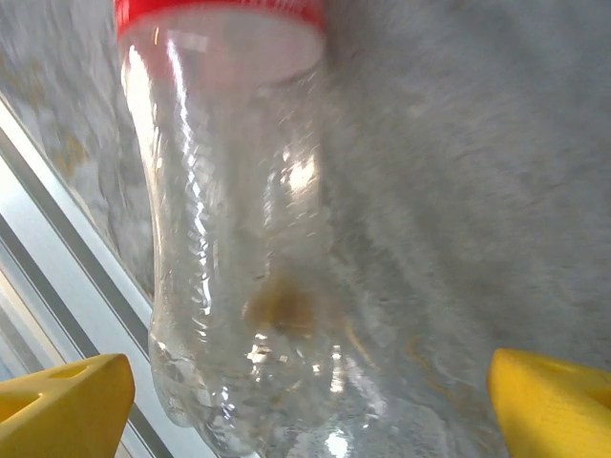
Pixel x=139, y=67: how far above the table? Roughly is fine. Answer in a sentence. Its height is 6 cm.
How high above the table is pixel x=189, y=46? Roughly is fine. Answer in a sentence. It's 6 cm up.
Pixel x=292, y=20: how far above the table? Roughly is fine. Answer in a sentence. It's 4 cm up.
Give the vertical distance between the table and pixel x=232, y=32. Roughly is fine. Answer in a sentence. It's 5 cm up.
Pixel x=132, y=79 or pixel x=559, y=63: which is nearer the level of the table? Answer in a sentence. Pixel x=559, y=63 is lower.
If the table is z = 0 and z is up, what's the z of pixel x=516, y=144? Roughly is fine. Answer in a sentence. Its height is 0 cm.
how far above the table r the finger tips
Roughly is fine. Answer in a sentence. I'd estimate 6 cm.
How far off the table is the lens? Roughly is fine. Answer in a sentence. It's 14 cm up.
